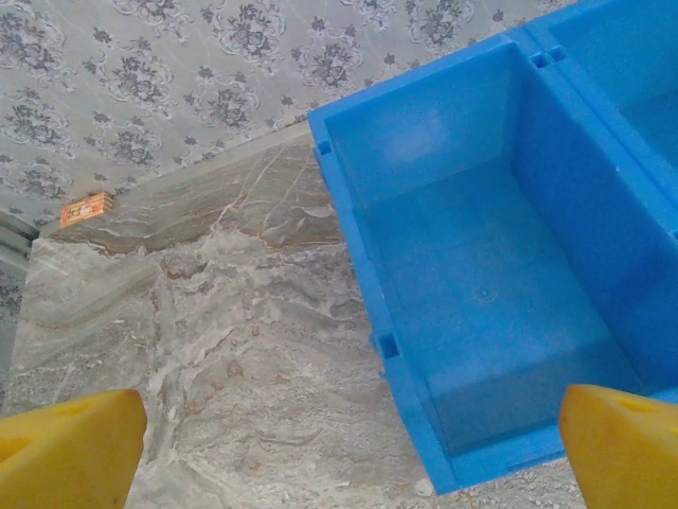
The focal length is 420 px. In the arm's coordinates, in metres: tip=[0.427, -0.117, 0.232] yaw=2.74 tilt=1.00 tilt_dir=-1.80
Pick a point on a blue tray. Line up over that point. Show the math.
Blue tray: at (512, 241)
Going straight down, the gripper lands at: (412, 454)
Offset right in the image: about 0.077 m
Offset up in the image: about 0.153 m
Image right, in the arm's axes = (cos(yaw), sin(yaw)) = (cos(2.74), sin(2.74)) = (-0.920, 0.391)
Image up, in the arm's axes = (-sin(yaw), cos(yaw)) = (-0.391, -0.920)
Move = offset right * image right + offset up * image up = 0.077 * (-0.920, 0.391) + 0.153 * (-0.391, -0.920) = (-0.131, -0.111) m
Target = tip + move = (0.427, -0.117) + (-0.131, -0.111) = (0.296, -0.228) m
Length of the move = sqrt((-0.131)^2 + (-0.111)^2) = 0.172 m
Lined up before moving (within 0.02 m)? 0.172 >= 0.02, so no
